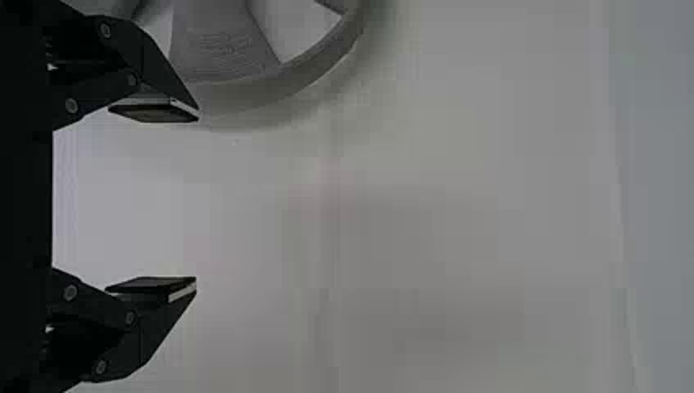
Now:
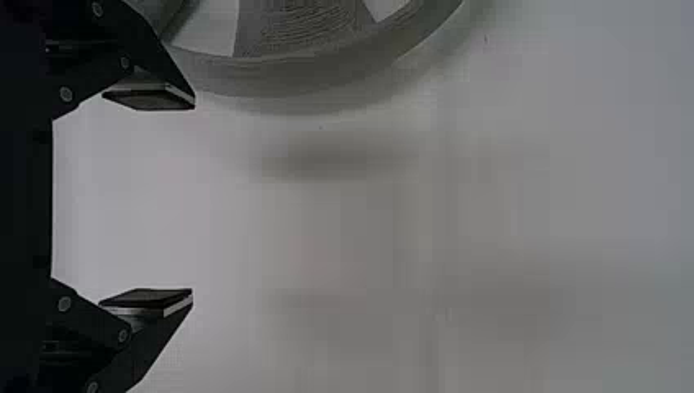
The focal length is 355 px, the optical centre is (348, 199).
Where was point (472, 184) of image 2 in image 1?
[355, 189]
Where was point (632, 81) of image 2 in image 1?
[465, 117]
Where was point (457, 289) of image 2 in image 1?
[346, 272]
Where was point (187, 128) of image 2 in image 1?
[113, 141]
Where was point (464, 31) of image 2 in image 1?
[348, 75]
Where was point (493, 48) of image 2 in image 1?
[369, 89]
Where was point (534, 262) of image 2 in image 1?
[403, 249]
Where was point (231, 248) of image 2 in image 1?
[152, 245]
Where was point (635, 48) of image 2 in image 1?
[466, 95]
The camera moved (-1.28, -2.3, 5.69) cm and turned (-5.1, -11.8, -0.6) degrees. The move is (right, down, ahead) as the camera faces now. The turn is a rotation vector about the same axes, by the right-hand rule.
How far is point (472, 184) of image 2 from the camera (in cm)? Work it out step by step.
In image 1: (355, 189)
Lens distortion: small
Without the rotation = (355, 189) rotated by (5.1, 11.8, 0.6) degrees = (430, 157)
Disparity in x = 430 - 472 = -42 px
Pixels from centre = 430 - 348 = 82 px
Depth = (focal length * move right - pixels from centre * move ahead) / disparity = (355 * (-1.28) - 82 * 5.69) / (-42) = (-454.4 - 466.58) / (-42) = -920.98 / (-42) = 21.9 cm
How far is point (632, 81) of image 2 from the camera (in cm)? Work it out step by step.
In image 1: (465, 117)
Lens distortion: small
Without the rotation = (465, 117) rotated by (5.1, 11.8, 0.6) degrees = (559, 75)
Disparity in x = 559 - 632 = -73 px
Pixels from centre = 559 - 348 = 211 px
Depth = (focal length * move right - pixels from centre * move ahead) / disparity = (355 * (-1.28) - 211 * 5.69) / (-73) = (-454.4 - 1200.59) / (-73) = -1654.99 / (-73) = 22.7 cm
